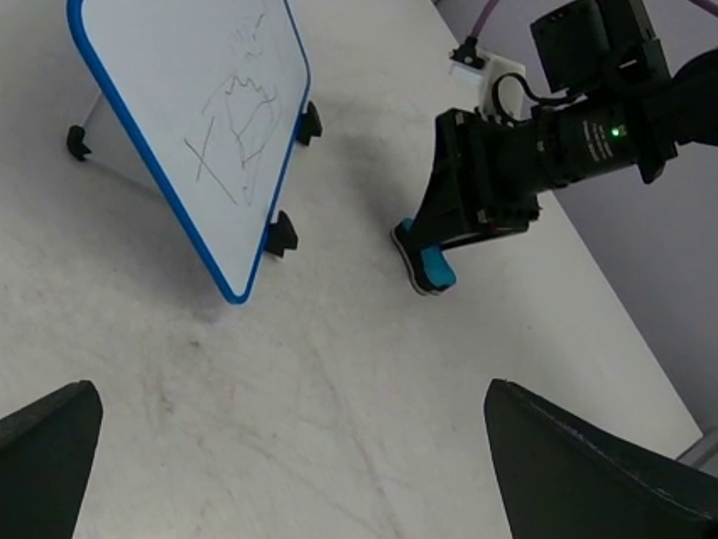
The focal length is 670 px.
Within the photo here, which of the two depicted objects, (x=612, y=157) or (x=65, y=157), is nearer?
(x=65, y=157)

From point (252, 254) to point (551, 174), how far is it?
9.03 inches

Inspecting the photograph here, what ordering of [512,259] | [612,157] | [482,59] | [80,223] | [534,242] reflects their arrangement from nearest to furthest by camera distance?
1. [80,223]
2. [612,157]
3. [482,59]
4. [512,259]
5. [534,242]

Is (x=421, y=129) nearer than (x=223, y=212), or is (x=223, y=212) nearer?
(x=223, y=212)

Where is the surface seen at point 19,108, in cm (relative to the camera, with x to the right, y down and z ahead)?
(-22.7, -10.7, 43.1)

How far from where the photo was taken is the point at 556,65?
1.595 ft

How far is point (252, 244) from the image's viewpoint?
0.457 metres

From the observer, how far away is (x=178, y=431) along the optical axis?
0.378 metres

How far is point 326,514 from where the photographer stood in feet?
1.352

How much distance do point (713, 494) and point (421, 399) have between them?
1.457 ft

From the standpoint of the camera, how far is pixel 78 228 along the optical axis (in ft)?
1.347

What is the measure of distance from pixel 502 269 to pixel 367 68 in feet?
0.888

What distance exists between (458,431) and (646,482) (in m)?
0.456

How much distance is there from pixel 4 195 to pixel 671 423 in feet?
2.333

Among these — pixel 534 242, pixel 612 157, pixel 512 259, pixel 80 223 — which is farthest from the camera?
pixel 534 242

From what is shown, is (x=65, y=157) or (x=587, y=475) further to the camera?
(x=65, y=157)

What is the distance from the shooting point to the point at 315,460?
429 millimetres

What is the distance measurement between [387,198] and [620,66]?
0.792 ft

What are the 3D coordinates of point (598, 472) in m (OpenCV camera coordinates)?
(0.034, 0.029, 0.096)

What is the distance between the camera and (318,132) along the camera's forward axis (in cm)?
59.3

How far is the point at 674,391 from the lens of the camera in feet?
2.650

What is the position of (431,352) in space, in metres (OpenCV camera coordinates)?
(0.060, 0.070, 0.564)

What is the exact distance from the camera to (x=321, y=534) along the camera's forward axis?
0.401 metres
